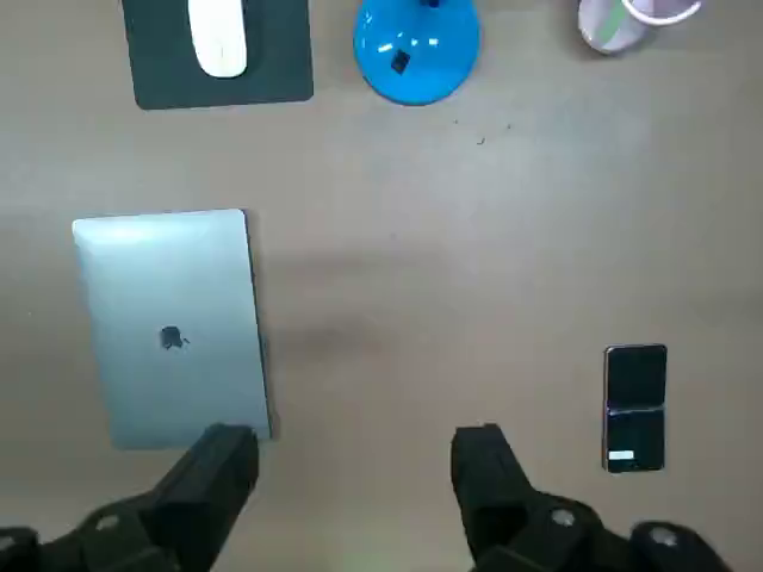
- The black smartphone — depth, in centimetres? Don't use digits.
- Fifty-eight centimetres
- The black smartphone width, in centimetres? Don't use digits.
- Eight centimetres
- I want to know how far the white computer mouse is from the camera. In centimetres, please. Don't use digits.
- Forty-nine centimetres
